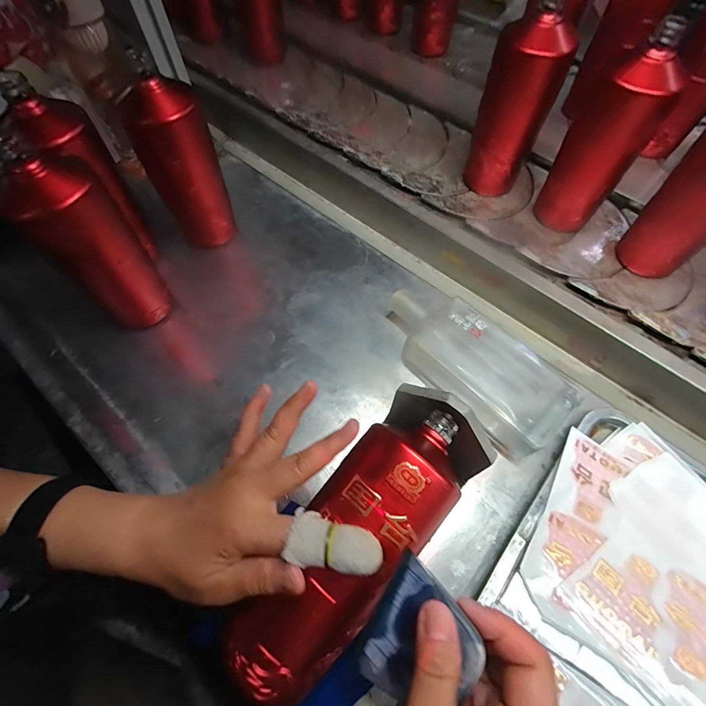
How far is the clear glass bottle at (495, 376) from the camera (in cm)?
41.3
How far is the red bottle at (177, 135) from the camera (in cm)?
44.6
